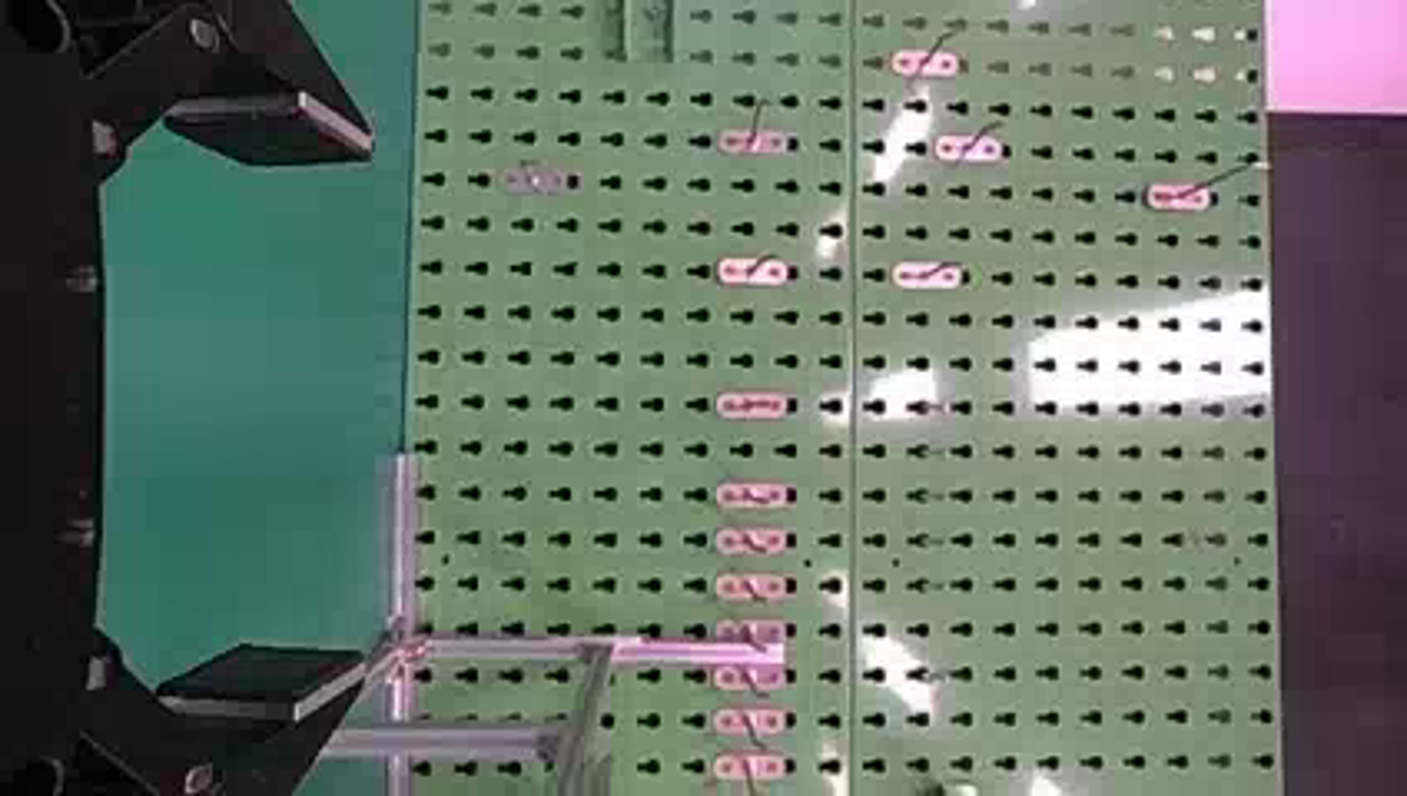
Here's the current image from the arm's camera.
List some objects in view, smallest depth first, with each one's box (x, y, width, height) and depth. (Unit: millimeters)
metal frame: [322, 454, 464, 342], 514 mm
green metal pegboard: [408, 0, 873, 796], 810 mm

